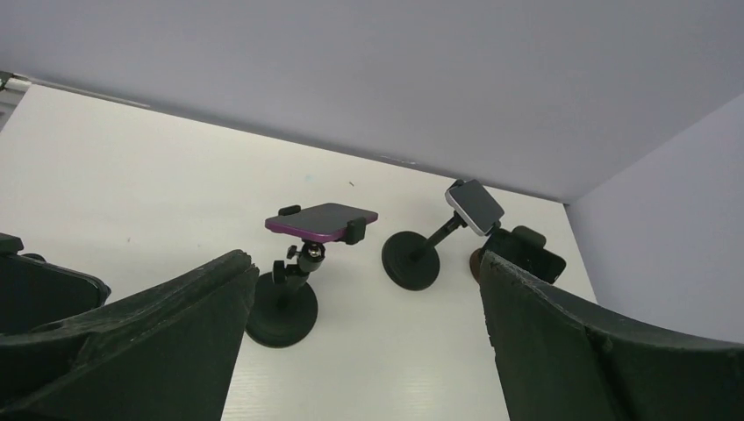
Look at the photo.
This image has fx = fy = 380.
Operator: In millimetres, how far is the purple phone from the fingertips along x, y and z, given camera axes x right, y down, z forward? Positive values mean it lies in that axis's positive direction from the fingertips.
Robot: (-55, -7, 227)
